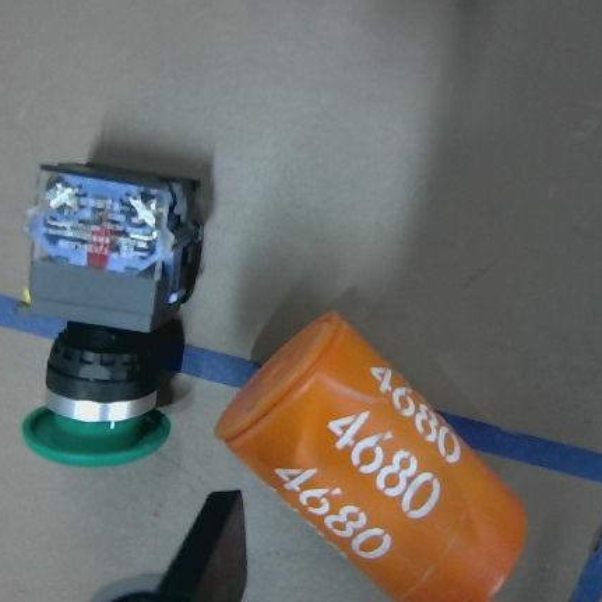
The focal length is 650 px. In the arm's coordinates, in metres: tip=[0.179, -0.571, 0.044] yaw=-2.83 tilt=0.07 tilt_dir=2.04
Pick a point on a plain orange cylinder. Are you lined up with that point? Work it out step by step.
Plain orange cylinder: pixel (328, 423)
Going straight down, the gripper lands at: (435, 491)
Error right in the picture ~ -0.026 m
Error up in the picture ~ 0.022 m
Picture right, in the arm's axes = (cos(yaw), sin(yaw)) = (cos(-2.83), sin(-2.83)) = (-0.952, -0.307)
Picture up, in the arm's axes = (-sin(yaw), cos(yaw)) = (0.307, -0.952)
Move = error right * picture right + error up * picture up = -0.026 * (-0.952, -0.307) + 0.022 * (0.307, -0.952) = (0.032, -0.013) m
Goal = tip + move = (0.179, -0.571) + (0.032, -0.013) = (0.211, -0.584) m
Length of the move = sqrt(0.032**2 + (-0.013)**2) = 0.035 m
Lined up (within 0.02 m)? 0.035 >= 0.02, so no
